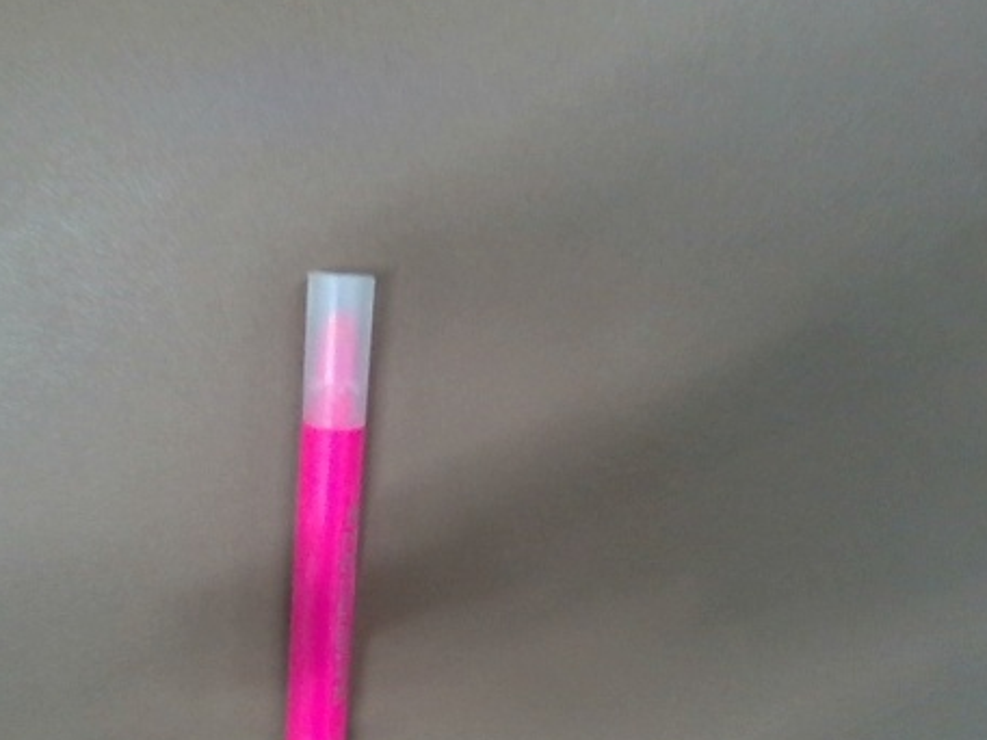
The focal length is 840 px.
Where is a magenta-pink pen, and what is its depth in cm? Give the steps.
Location: (336, 297)
Endpoints: (295, 526), (357, 529)
Size in pixels = √((357 - 295)² + (529 - 526)²) = 62 px
Real size ≈ 1.5 cm
Distance = focal length · real size / size in pixels = 840 · 1.5 / 62 = 20.3 cm
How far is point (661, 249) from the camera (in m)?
0.198
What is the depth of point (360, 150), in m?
0.189
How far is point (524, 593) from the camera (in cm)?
22.1
